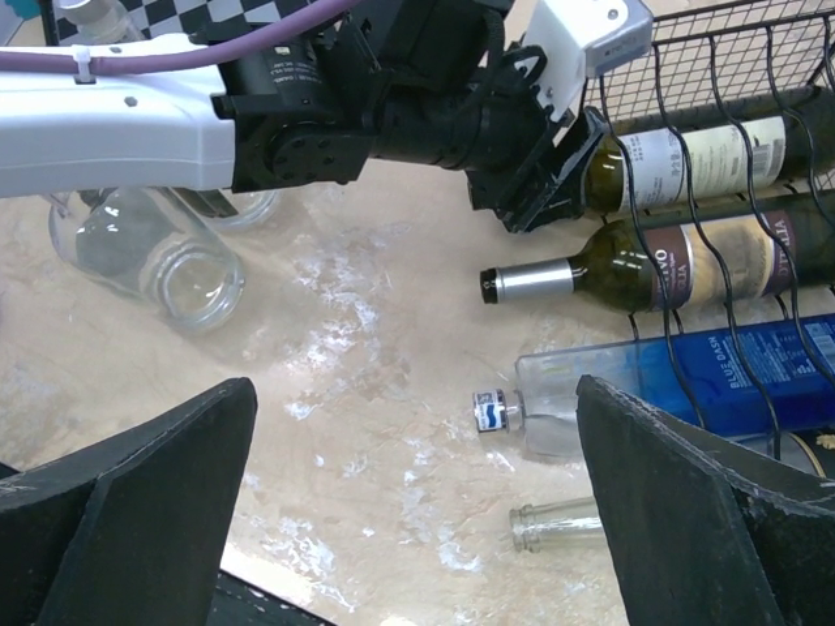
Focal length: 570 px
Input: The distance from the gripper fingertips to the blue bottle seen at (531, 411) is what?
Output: 249 mm.
